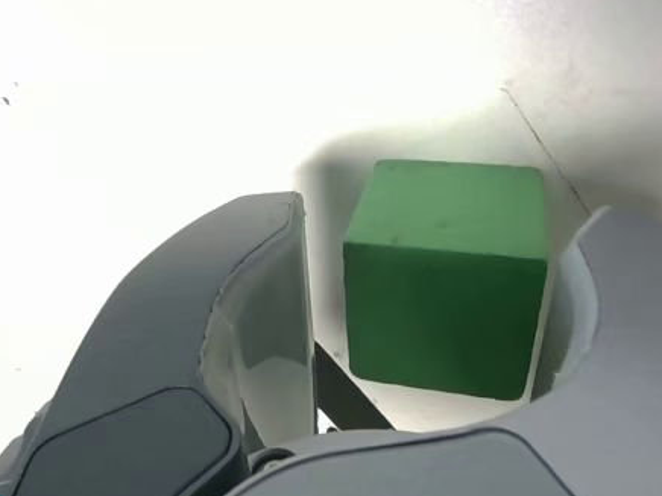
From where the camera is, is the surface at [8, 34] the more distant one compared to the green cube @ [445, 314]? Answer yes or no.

Yes

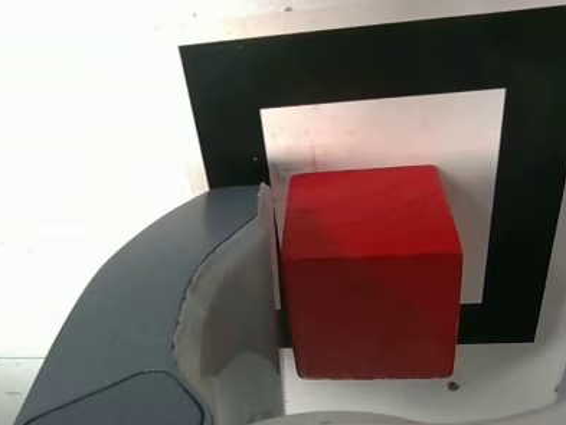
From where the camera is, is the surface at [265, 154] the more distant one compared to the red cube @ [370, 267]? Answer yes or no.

Yes

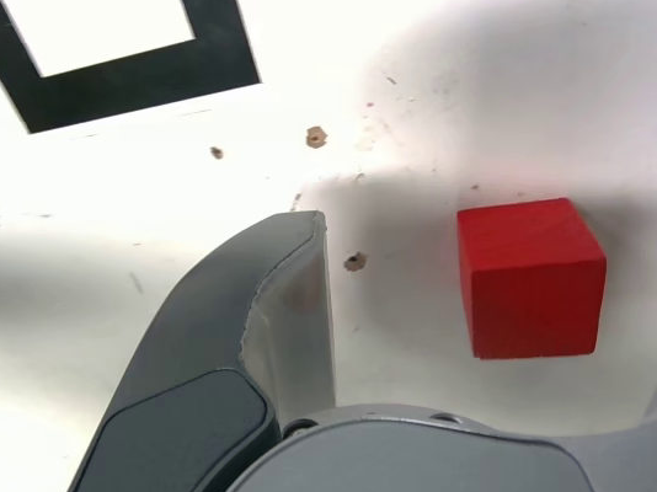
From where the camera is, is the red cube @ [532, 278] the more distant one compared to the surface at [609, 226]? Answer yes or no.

No

